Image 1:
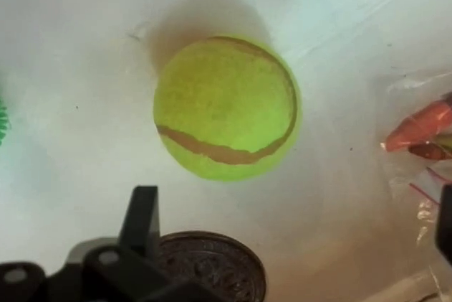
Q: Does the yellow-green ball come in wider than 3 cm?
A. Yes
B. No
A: A
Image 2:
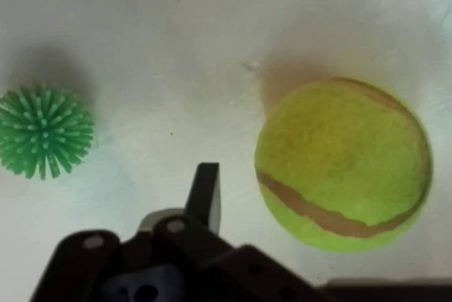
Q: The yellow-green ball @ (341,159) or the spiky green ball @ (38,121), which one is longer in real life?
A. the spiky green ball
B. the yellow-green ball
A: B
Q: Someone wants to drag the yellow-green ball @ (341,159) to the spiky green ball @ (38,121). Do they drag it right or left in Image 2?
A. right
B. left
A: B
